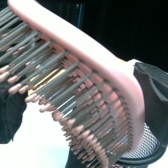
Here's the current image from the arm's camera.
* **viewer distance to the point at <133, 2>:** 121.5 cm
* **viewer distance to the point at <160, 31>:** 100.1 cm
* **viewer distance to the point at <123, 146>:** 9.3 cm
